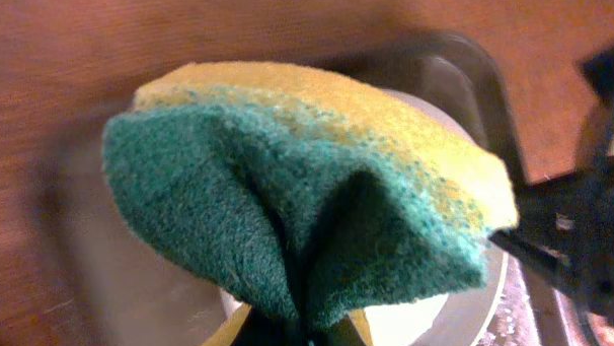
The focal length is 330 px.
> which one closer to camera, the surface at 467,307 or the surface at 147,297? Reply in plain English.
The nearer one is the surface at 147,297.
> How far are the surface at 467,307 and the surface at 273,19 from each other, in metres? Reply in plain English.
It's about 0.24 meters.
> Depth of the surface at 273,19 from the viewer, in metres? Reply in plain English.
The camera is 0.21 meters from the surface at 273,19.
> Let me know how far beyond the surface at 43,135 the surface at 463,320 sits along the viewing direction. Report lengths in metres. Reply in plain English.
0.06 meters more distance.
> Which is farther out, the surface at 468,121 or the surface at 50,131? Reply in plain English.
The surface at 468,121 is further.
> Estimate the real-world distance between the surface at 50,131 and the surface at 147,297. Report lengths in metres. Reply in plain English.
I get 0.11 meters.
